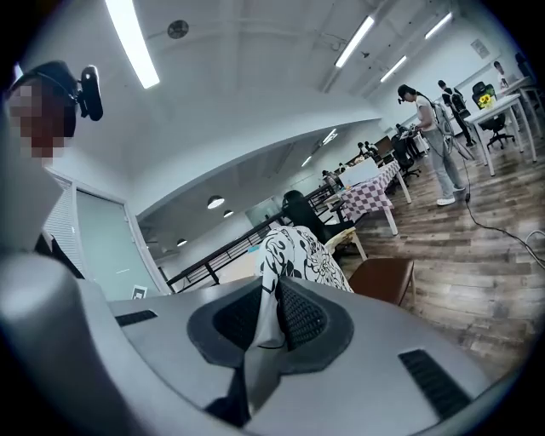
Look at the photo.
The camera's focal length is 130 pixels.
Find the distance between the cushion at [295, 252] and the chair at [384, 277]. I need it in meters. Roughly is fine. roughly 0.8 metres
Tell me the distance between the camera and the point at [369, 129]. I need it in meters. Roughly is fine. roughly 3.8 metres
Give the depth of the point at [359, 130] relative to the camera. I need it in meters. Roughly is fine. roughly 4.1 metres
Of the two, the chair at [384, 277] and the cushion at [295, 252], which one is farther back? the chair
Depth of the point at [178, 160] minus depth of the point at [308, 205]? I need it in meters. Roughly is fine. roughly 0.5 metres
Tell me how far into the scene the point at [210, 122] sits, measured from the camera. I need it in meters. Roughly is fine. roughly 2.0 metres
Which is closest to the camera between the point at [243, 113] and the point at [296, 312]? the point at [296, 312]
Could you tell me how far apart the point at [296, 312] and the point at [243, 113] really are? I need it in meters. Roughly is fine. roughly 3.0 metres
